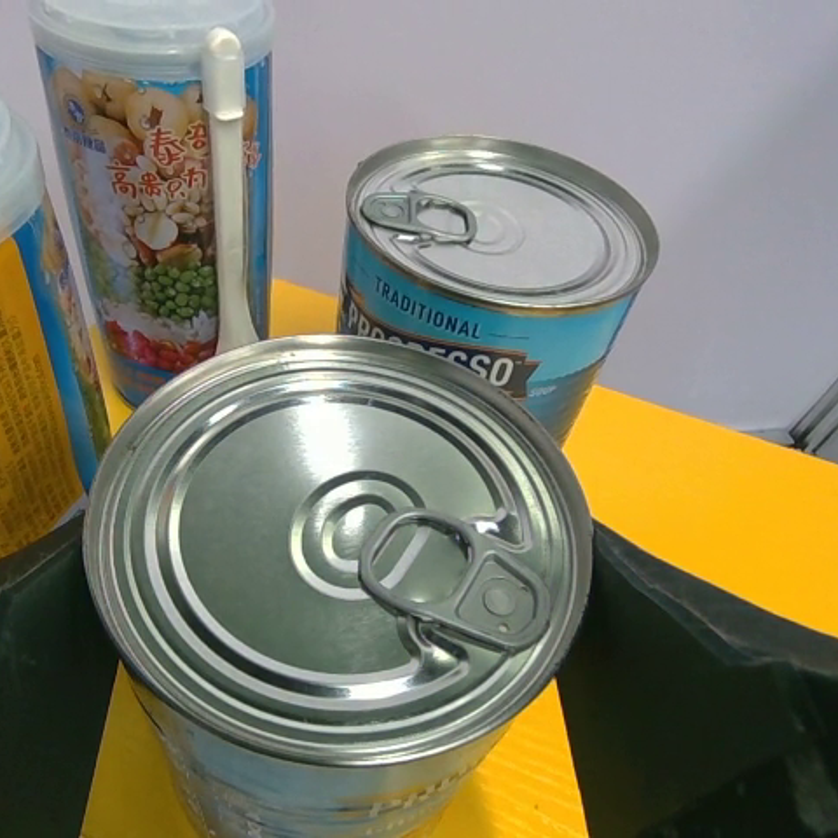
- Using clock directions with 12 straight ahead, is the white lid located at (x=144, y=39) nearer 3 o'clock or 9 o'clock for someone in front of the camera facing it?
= 3 o'clock
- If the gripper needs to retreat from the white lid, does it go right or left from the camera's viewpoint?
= right
